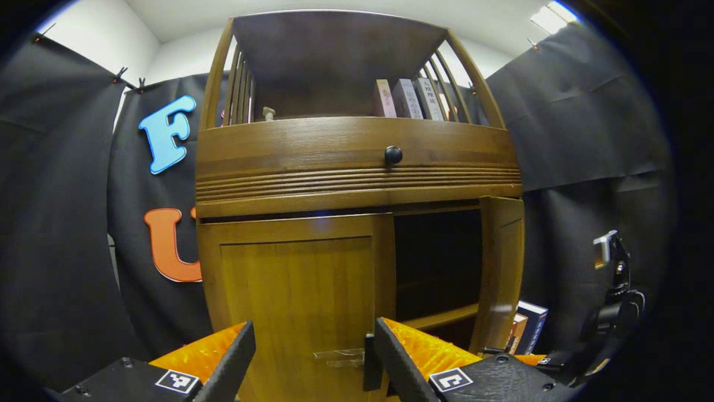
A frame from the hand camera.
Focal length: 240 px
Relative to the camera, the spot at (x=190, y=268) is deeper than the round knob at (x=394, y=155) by 30cm.
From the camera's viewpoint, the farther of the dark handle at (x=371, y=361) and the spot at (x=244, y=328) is the dark handle at (x=371, y=361).
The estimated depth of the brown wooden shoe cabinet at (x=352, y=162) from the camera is 32cm.
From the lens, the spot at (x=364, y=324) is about 30cm away.
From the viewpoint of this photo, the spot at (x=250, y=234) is 27cm away.
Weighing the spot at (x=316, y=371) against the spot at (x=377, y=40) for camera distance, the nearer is the spot at (x=316, y=371).
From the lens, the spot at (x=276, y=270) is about 28cm away.
